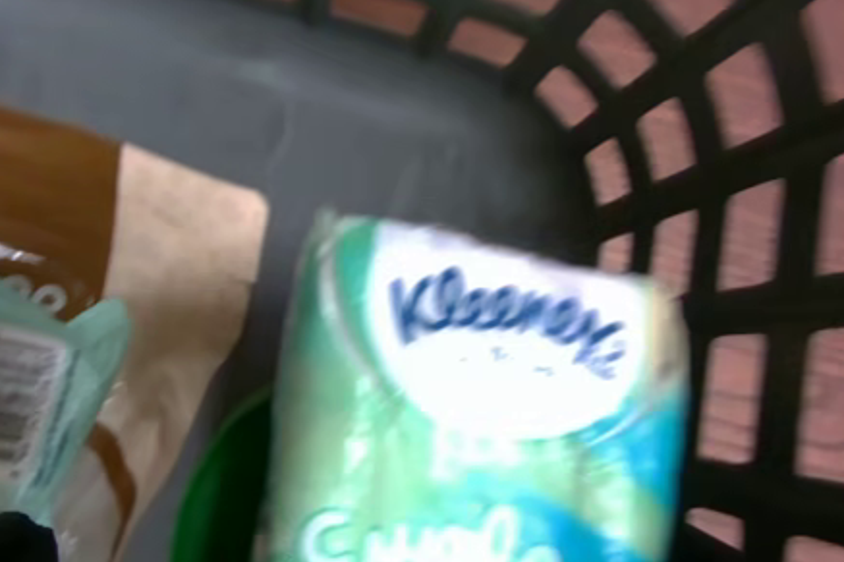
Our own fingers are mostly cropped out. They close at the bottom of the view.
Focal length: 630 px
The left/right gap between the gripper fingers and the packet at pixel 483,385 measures 1.8 cm right.
